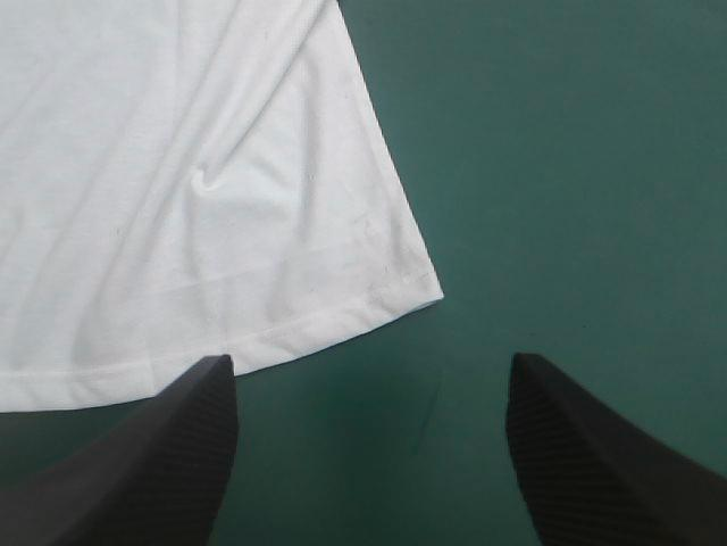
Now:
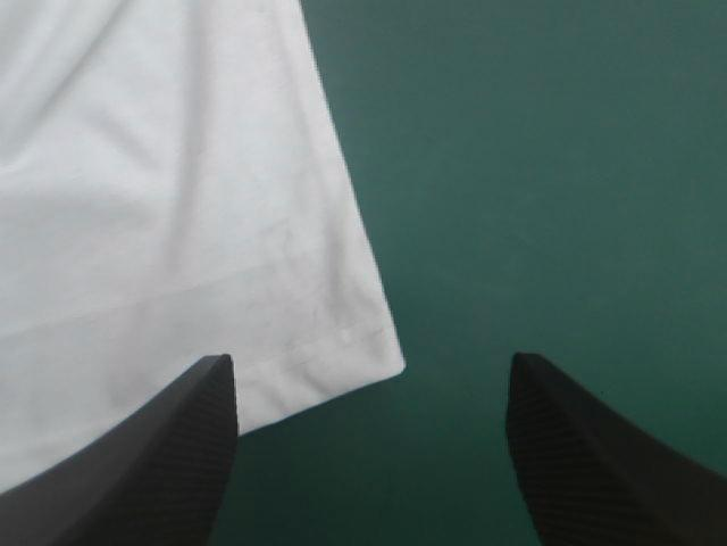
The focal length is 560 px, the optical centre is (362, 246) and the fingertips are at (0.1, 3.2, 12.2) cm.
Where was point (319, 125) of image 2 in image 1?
[382, 158]
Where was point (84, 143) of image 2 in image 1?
[250, 173]
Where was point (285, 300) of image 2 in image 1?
[367, 262]
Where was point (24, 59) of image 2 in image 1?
[219, 129]
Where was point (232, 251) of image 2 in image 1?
[334, 234]
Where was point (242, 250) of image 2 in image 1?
[340, 233]
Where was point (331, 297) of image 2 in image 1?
[395, 258]
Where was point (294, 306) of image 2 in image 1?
[372, 265]
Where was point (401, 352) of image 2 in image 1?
[440, 286]
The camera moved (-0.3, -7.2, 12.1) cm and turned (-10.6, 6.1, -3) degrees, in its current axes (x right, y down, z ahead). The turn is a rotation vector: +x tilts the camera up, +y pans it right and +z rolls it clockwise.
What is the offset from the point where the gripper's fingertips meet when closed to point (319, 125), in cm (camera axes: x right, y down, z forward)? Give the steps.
Match in image 1: (382, 158)
Lens distortion: small
Corrected for the turn = (382, 158) rotated by (10.6, -6.1, 3) degrees = (329, 47)
Parallax in y = 47 - 125 = -78 px
Pixels from centre = 47 - 246 = -199 px
Depth = (focal length × move down - pixels from centre × move ahead) / parallax = (560 × (-7.2) - (-199) × 12.1) / (-78) = (-4032 - (-2407.9)) / (-78) = -1624.1 / (-78) = 20.8 cm
Right of the camera = (x - centre x) × depth / focal length = (319 - 362) × 20.8 / 560 = -1.6 cm
Down from the camera = (y - centre y) × depth / focal length = (125 - 246) × 20.8 / 560 = -4.5 cm
From the fingertips = (right, down, depth) - fingertips = (-1.6, -4.5, 20.8) - (0.1, 3.2, 12.2) = (-1.7, -7.7, 8.6) cm
Would closing now pinch that exact spot? no
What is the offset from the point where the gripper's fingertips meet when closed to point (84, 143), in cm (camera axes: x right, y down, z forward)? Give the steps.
Match in image 1: (250, 173)
Lens distortion: small
Corrected for the turn = (250, 173) rotated by (10.6, -6.1, 3) degrees = (187, 52)
Parallax in x = 187 - 84 = 103 px
Pixels from centre = 187 - 362 = -175 px
Depth = (focal length × move right - pixels from centre × move ahead) / parallax = (560 × (-0.3) - (-175) × 12.1) / 103 = (-168 - (-2117.5)) / 103 = 1949.5 / 103 = 18.9 cm
Right of the camera = (x - centre x) × depth / focal length = (84 - 362) × 18.9 / 560 = -9.4 cm
Down from the camera = (y - centre y) × depth / focal length = (143 - 246) × 18.9 / 560 = -3.5 cm
From the fingertips = (right, down, depth) - fingertips = (-9.4, -3.5, 18.9) - (0.1, 3.2, 12.2) = (-9.5, -6.7, 6.7) cm
Would closing now pinch that exact spot? no
